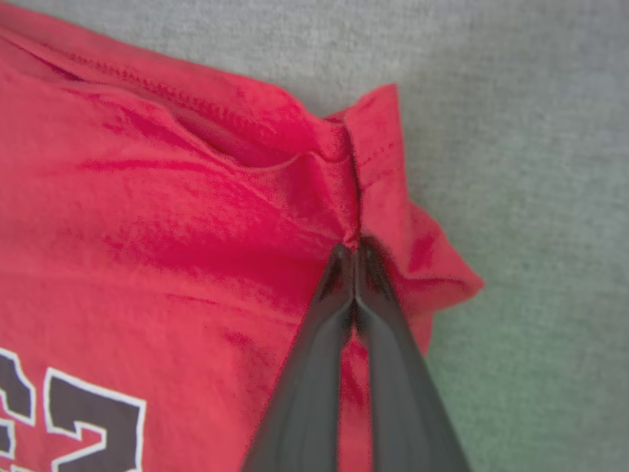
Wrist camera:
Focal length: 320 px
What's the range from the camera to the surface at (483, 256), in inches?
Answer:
3.3
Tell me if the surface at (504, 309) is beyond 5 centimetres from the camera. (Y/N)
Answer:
Y
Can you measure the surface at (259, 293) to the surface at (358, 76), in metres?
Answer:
0.070
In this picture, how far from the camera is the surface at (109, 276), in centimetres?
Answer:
11.4
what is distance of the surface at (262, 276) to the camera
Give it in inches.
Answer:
4.0
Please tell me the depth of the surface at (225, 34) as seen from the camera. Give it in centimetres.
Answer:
9.1
